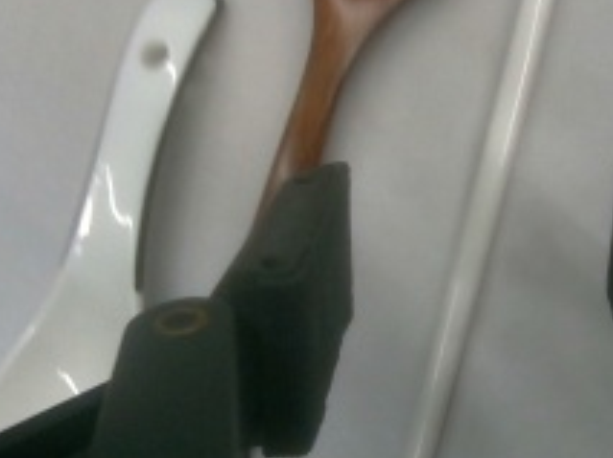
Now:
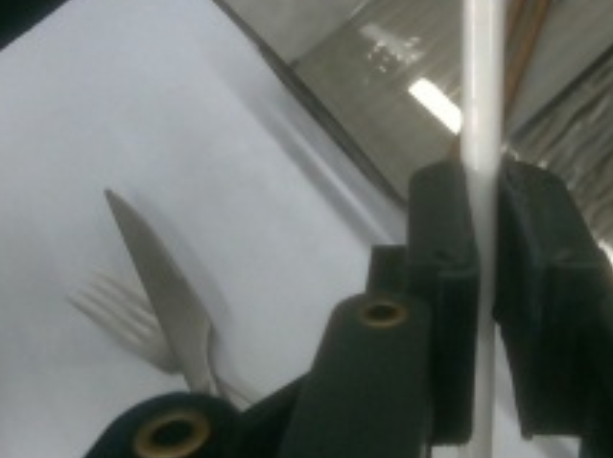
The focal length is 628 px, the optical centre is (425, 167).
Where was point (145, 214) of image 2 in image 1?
out of view
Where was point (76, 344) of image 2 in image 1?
out of view
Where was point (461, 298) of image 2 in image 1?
on the gripper
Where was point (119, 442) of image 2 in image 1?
on the gripper
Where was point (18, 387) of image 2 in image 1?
out of view
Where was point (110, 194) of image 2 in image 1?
out of view
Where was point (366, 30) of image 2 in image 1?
out of view
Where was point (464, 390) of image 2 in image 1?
on the gripper
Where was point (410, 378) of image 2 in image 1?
on the gripper
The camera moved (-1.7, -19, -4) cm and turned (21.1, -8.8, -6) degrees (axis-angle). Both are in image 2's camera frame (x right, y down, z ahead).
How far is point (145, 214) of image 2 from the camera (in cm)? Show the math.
In image 1: out of view, so can't triangulate
Depth ≈ 31.4 cm
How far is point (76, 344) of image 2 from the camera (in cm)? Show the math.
In image 1: out of view, so can't triangulate
Depth ≈ 29.1 cm
